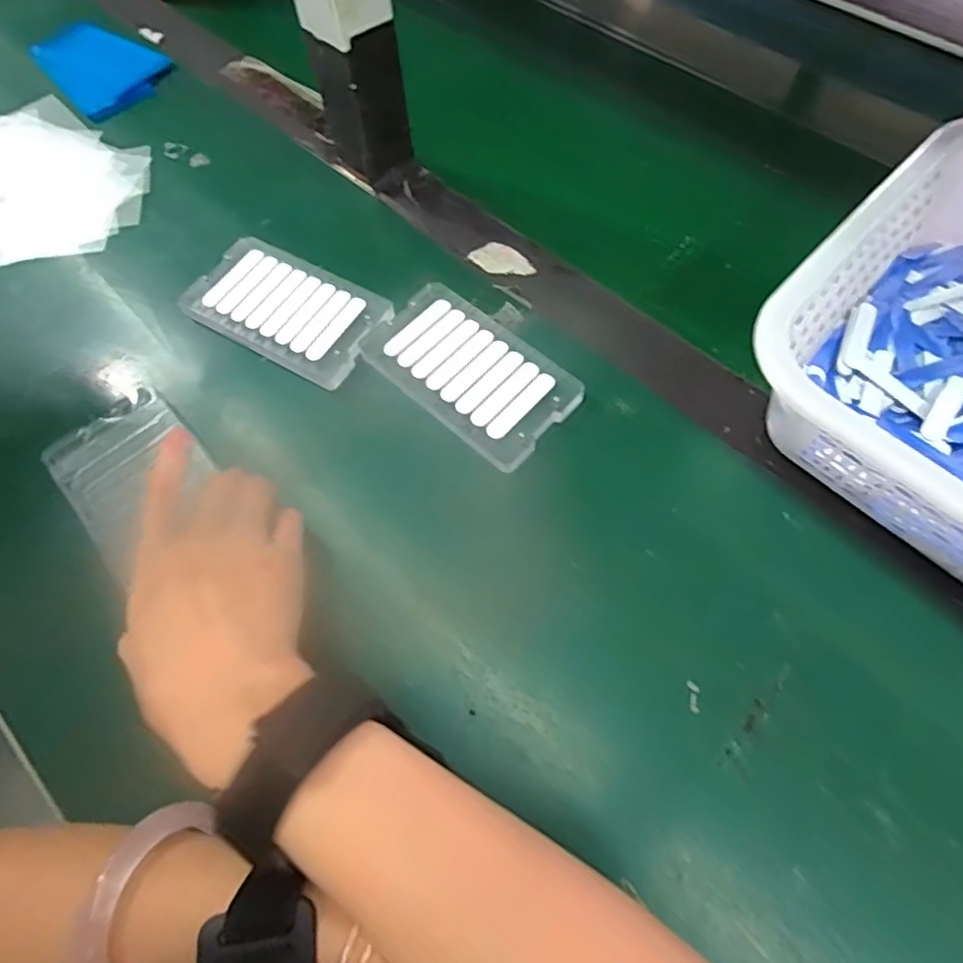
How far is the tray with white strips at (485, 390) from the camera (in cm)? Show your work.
Edge pixels: (398, 312), (545, 433)
Actual size ≈ 11.2 cm
Apparent size = √((545 - 398)² + (433 - 312)²) = 190 px
Focal length ≈ 620 px
Depth = focal length × actual size / apparent size = 620 × 11.2 / 190 = 36.5 cm
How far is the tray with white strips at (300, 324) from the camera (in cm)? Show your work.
Edge pixels: (192, 284), (353, 368)
Actual size ≈ 11.5 cm
Apparent size = √((353 - 192)² + (368 - 284)²) = 182 px
Depth = focal length × actual size / apparent size = 620 × 11.5 / 182 = 39.2 cm
